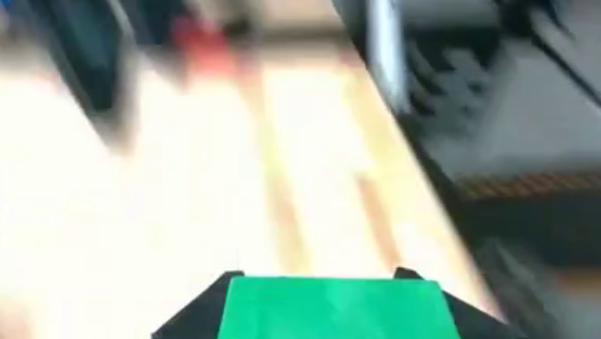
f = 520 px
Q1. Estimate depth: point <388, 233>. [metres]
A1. It's roughly 0.502 m from the lens.

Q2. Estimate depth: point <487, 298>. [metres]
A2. It's roughly 0.455 m from the lens.

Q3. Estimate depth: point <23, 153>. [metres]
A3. It's roughly 0.541 m from the lens.

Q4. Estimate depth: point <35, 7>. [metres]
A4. It's roughly 0.216 m from the lens.

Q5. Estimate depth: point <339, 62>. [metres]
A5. It's roughly 0.733 m from the lens.

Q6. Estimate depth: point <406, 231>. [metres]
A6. It's roughly 0.506 m from the lens.

